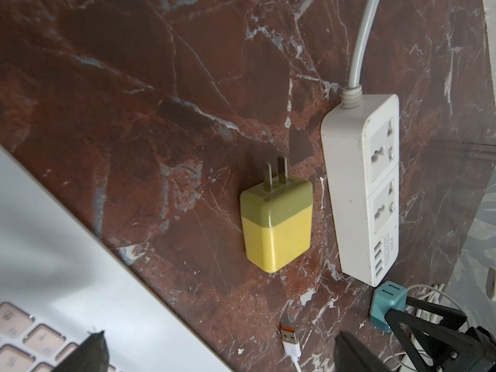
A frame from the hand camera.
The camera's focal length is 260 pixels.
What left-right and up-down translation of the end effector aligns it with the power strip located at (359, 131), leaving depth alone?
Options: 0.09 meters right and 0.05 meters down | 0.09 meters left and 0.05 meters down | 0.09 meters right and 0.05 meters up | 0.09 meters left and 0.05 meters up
0.09 meters right and 0.05 meters up
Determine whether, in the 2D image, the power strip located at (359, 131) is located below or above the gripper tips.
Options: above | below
above
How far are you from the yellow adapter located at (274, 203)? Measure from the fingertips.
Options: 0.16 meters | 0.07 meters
0.07 meters
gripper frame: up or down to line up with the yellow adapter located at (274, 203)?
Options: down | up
up
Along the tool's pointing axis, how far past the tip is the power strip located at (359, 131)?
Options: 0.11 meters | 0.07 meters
0.11 meters
